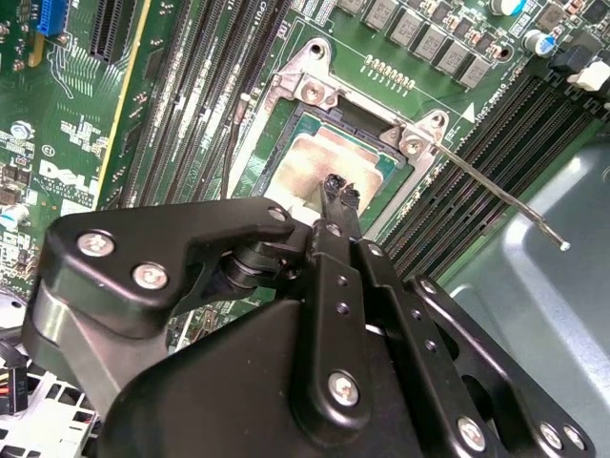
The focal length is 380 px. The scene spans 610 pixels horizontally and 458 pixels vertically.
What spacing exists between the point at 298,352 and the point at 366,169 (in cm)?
10.1

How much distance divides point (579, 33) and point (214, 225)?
14.2cm

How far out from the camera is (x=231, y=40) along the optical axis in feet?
0.441

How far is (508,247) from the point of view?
17.9 centimetres

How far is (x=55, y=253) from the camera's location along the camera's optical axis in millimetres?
64

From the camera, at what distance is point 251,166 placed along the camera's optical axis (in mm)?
163

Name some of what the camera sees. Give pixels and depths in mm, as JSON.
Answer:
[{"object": "thin locking lever", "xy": [476, 176], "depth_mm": 126}]

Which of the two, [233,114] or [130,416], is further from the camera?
[233,114]

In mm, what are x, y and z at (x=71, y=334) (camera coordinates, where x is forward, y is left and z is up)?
(65, 40, -19)

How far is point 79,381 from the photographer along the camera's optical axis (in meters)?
0.065

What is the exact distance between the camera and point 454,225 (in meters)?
0.179

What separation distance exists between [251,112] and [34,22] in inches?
2.95

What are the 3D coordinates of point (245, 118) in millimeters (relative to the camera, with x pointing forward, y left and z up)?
(151, 23, 43)

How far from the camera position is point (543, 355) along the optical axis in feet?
0.469

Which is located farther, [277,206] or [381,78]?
[381,78]

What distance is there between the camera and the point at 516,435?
8.3cm

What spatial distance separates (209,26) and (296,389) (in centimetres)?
12.3

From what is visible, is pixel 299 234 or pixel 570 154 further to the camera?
pixel 570 154
